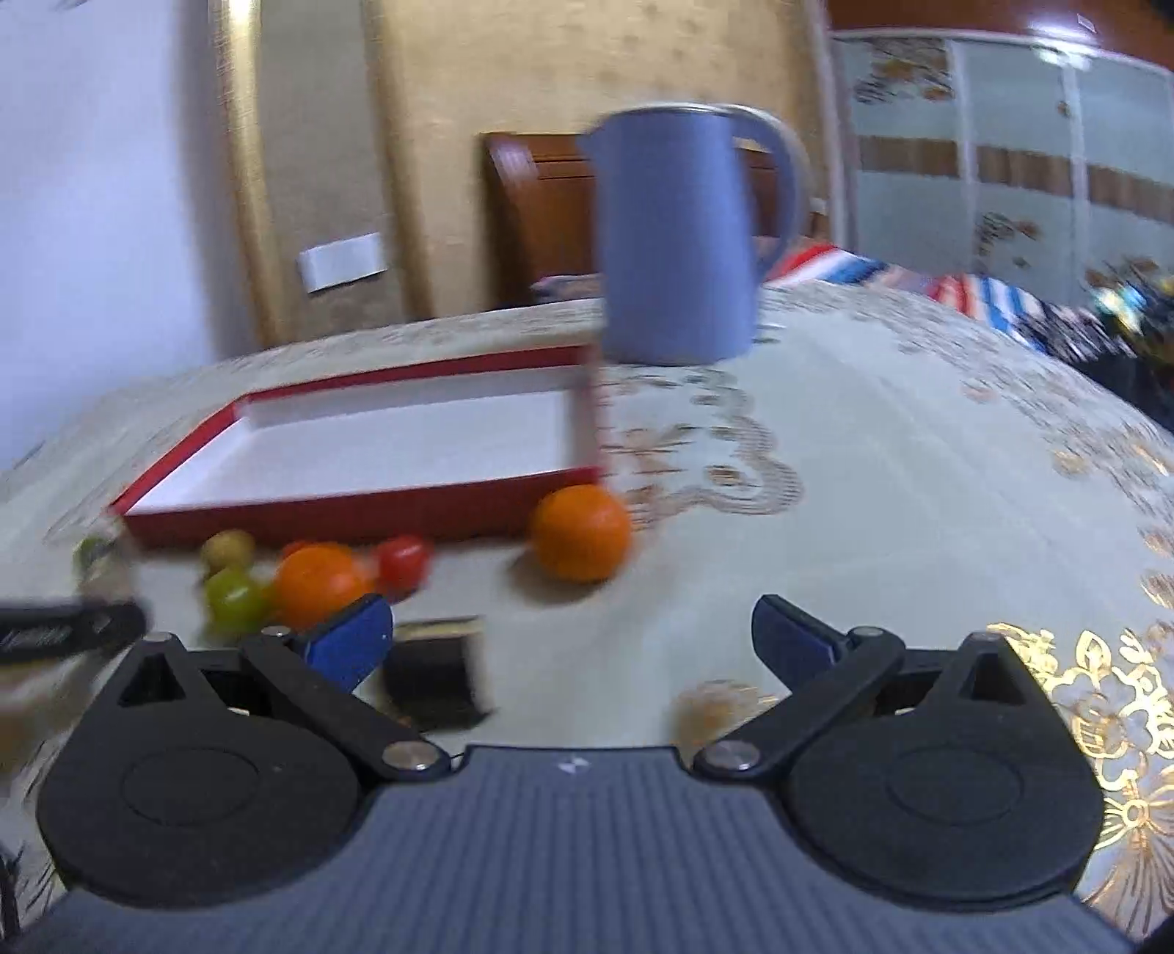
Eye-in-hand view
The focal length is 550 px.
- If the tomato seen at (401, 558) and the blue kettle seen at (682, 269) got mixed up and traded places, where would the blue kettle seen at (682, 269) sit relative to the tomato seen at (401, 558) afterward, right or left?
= left
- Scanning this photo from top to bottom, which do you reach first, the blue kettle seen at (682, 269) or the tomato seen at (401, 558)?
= the blue kettle
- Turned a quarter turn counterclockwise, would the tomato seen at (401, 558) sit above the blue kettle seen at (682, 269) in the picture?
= no
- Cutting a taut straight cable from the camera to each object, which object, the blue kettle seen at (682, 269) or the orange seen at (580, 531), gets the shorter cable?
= the orange
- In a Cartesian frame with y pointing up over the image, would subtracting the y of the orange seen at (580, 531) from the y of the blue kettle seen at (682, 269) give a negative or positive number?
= positive
